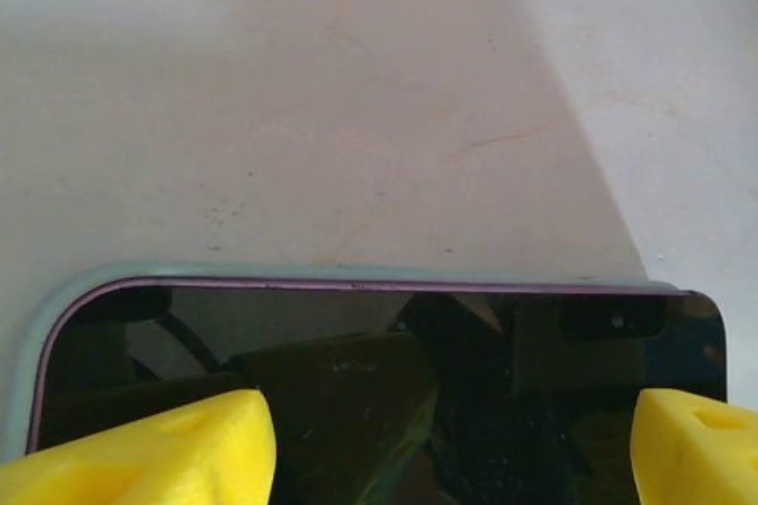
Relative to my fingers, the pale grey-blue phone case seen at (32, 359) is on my left.
